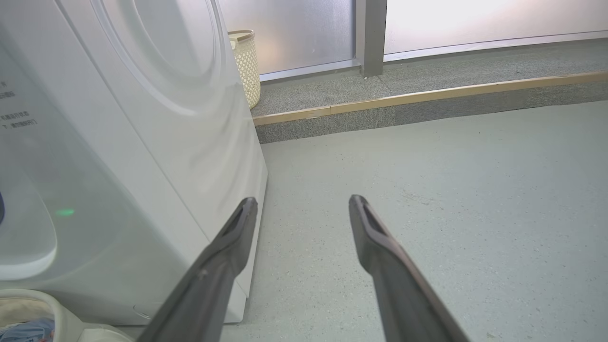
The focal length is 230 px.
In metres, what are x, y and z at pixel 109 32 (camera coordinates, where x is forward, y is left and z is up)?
(0.195, 0.168, 0.120)

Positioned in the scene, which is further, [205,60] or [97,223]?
[205,60]

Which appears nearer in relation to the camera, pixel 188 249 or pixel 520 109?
pixel 188 249

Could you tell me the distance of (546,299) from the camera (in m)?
0.388

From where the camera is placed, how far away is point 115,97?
0.649ft

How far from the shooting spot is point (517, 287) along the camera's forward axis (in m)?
0.411

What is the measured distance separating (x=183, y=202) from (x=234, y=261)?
0.772 feet

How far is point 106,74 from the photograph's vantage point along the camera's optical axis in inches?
7.50

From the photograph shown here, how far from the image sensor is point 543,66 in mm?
854

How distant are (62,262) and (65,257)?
17 mm

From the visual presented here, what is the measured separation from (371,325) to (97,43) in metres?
0.523

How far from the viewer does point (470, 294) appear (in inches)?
16.38

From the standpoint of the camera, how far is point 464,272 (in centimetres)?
44.8

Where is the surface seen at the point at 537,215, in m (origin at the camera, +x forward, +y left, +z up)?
(0.517, -0.547, -0.107)

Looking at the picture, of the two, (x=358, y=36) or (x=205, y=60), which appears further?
(x=358, y=36)

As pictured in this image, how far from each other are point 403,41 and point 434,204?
0.774m

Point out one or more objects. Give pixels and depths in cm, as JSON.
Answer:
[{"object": "raised grey step", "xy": [427, 99], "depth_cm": 82.6}, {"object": "washing machine", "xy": [157, 157], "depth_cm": 24.5}, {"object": "cream perforated hamper", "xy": [246, 67], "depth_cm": 77.7}]

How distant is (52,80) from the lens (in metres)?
0.147
